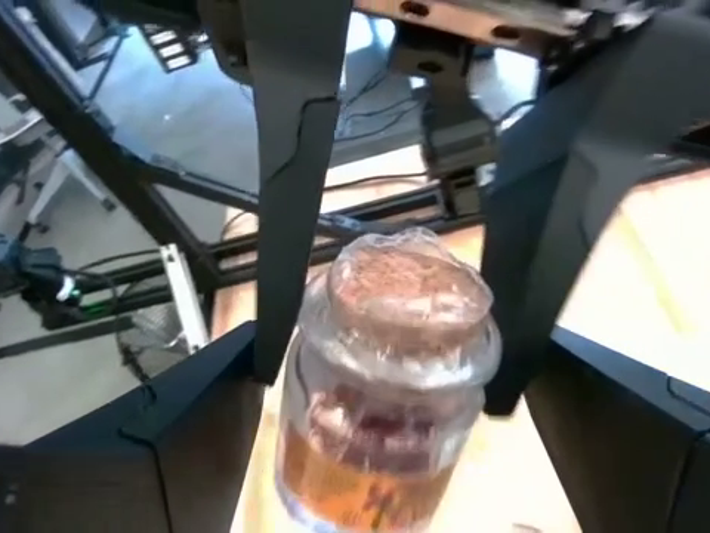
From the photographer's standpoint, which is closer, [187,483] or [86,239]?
[187,483]

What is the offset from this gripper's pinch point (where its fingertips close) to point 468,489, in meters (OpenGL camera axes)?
(0.093, -0.186, -0.330)

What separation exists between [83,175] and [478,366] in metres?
2.893

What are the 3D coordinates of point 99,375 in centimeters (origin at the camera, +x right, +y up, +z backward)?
(-95.2, -40.6, -178.6)

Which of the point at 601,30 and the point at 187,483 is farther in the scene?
the point at 601,30

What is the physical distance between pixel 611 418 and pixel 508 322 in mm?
25

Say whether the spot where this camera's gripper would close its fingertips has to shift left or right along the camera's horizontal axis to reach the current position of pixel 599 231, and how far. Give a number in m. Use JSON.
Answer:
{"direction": "right", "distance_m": 0.034}

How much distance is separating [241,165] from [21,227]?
1.370 meters

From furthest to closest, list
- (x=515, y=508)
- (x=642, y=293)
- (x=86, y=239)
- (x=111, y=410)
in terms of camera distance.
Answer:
(x=86, y=239), (x=642, y=293), (x=515, y=508), (x=111, y=410)

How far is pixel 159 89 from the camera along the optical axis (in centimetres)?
281.3

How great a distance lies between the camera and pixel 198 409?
0.070 m

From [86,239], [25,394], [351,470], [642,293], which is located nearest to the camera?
[351,470]

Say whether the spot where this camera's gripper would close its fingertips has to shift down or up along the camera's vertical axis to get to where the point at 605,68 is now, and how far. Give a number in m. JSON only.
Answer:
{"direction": "up", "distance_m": 0.053}

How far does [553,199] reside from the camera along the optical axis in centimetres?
8.6

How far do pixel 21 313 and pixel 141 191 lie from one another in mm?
2076

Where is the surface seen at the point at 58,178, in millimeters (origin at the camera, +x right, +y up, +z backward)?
(-1622, 482, -2606)

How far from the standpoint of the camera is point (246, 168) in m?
2.068

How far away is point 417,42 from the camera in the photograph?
11.4 cm

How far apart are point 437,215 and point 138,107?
2644mm

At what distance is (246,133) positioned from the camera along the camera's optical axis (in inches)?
87.99

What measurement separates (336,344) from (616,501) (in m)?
0.049

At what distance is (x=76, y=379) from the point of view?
1806mm

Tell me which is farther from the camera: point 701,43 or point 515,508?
point 515,508

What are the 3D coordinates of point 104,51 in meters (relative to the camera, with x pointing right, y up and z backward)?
(-1.704, 1.464, -3.229)

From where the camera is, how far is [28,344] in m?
2.006

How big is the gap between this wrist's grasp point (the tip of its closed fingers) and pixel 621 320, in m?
0.467

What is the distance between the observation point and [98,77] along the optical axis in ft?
9.961
